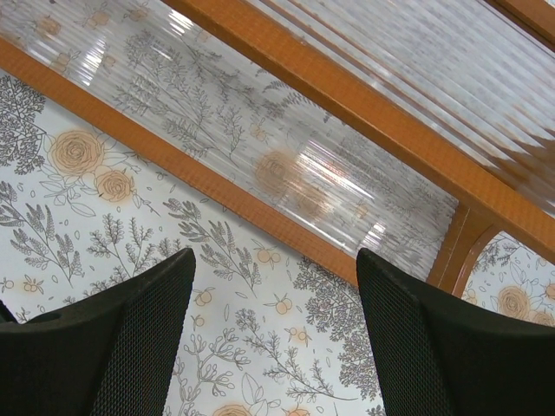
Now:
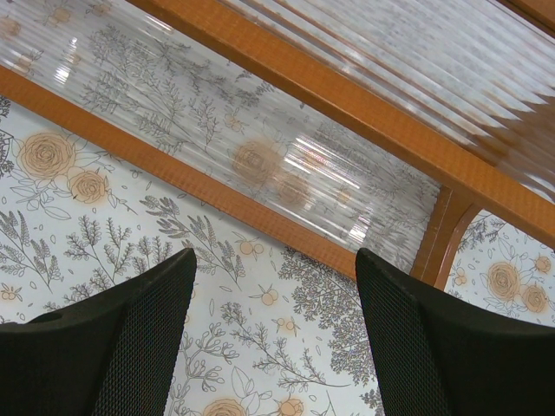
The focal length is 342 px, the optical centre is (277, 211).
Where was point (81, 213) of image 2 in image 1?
[105, 211]
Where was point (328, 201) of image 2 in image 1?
[345, 215]
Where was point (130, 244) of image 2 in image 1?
[151, 245]
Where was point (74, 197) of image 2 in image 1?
[100, 195]
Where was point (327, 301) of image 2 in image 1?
[339, 313]
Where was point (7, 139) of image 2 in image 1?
[40, 135]
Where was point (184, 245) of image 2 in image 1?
[200, 249]
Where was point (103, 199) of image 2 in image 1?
[128, 199]
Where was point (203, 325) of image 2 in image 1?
[217, 329]
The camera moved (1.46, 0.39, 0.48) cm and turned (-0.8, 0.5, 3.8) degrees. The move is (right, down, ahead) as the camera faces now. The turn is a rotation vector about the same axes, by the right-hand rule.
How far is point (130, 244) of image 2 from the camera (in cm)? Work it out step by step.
Same point in image 1: (151, 245)
Lens distortion: small
With the camera's turn undone = (151, 245) rotated by (0.8, -0.5, -3.8) degrees = (150, 249)
Disparity in x = 150 − 130 = 20 px
Pixels from centre = 150 − 277 = -127 px
Depth = (focal length × move right − pixels from centre × move ahead) ÷ disparity = (342 × 1.46 − (-127) × 0.48) ÷ 20 = (499.32 − (-60.96)) ÷ 20 = 560.28 ÷ 20 = 28.0 cm
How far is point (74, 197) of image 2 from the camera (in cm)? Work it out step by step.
Same point in image 1: (100, 195)
Lens distortion: small
With the camera's turn undone = (100, 195) rotated by (0.8, -0.5, -3.8) degrees = (95, 202)
Disparity in x = 95 − 74 = 21 px
Pixels from centre = 95 − 277 = -182 px
Depth = (focal length × move right − pixels from centre × move ahead) ÷ disparity = (342 × 1.46 − (-182) × 0.48) ÷ 21 = (499.32 − (-87.36)) ÷ 21 = 586.68 ÷ 21 = 27.9 cm
